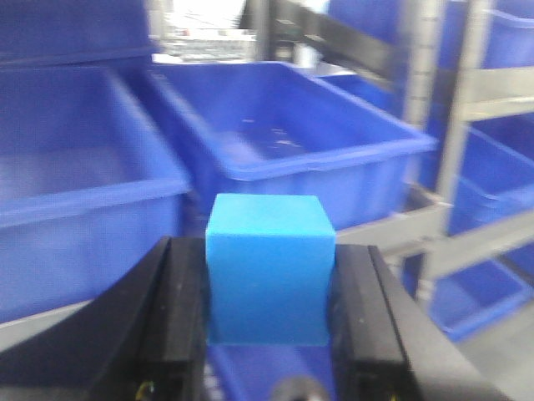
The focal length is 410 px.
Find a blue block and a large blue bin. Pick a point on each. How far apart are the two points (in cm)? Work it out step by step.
Blue block: at (271, 242), depth ~ 10.5 cm
Large blue bin: at (511, 45), depth ~ 85.3 cm
Difference in the image plane ~ 58.8 cm
Depth difference = 85.3 - 10.5 = 74.8 cm
Total distance = sqrt(difference in the image plane**2 + depth difference**2) = sqrt(58.8**2 + 74.8**2) = 95.1 cm
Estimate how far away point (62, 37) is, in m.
0.76
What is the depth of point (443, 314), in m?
1.31
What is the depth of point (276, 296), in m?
0.11
